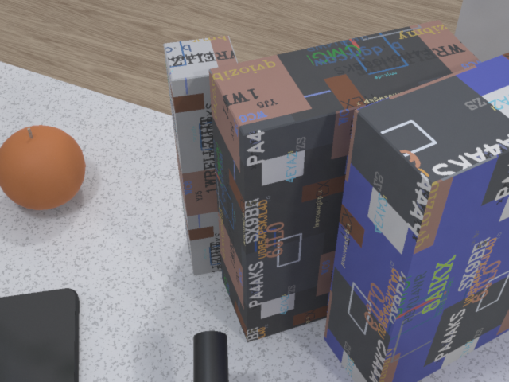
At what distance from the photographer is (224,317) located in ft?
1.70

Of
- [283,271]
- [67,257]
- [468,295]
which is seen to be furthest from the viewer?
[67,257]

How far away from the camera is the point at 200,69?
1.342ft

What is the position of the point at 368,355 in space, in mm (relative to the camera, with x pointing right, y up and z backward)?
(75, -107, -438)

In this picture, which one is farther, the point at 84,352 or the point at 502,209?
the point at 84,352

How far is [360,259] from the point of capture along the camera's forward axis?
0.40 m

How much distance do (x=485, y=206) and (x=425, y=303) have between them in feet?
0.25

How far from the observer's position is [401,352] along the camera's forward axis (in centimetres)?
42.5

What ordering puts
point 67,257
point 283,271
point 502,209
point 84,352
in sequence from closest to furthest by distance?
point 502,209 < point 283,271 < point 84,352 < point 67,257

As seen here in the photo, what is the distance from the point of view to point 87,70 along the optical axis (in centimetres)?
183.6

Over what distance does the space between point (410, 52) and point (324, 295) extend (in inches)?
7.39

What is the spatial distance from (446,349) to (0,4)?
1975mm

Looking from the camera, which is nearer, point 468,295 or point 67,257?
point 468,295

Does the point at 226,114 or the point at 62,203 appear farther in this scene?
the point at 62,203

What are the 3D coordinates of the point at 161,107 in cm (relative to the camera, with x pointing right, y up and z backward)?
(-23.8, 21.4, -172.4)

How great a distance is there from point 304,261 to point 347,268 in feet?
0.13

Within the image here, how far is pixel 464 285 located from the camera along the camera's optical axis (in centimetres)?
40.3

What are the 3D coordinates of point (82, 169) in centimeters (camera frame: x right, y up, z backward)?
(-14.8, 1.8, -57.7)

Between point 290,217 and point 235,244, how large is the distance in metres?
0.05

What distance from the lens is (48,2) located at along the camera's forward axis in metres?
2.08

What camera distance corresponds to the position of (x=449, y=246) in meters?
0.36

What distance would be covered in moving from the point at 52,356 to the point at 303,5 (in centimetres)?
174.5

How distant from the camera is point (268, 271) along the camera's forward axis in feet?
1.46
